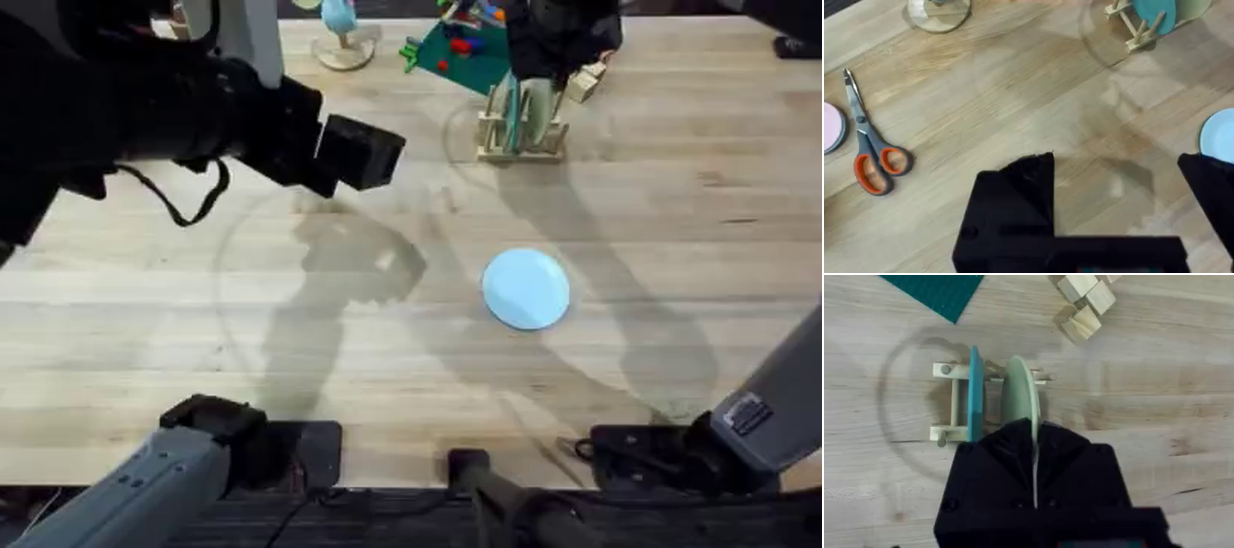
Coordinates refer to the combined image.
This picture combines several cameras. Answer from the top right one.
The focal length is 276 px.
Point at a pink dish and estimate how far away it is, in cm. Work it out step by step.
Location: (825, 127)
Edge pixels: (830, 104), (830, 152)
Size in the image = 152 - 104 = 48 px
True size ~ 7.2 cm
Distance = focal length * true size / size in the image = 276 * 7.2 / 48 = 41.4 cm
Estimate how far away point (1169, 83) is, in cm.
44.0
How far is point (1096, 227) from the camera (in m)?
0.402
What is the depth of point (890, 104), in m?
0.432
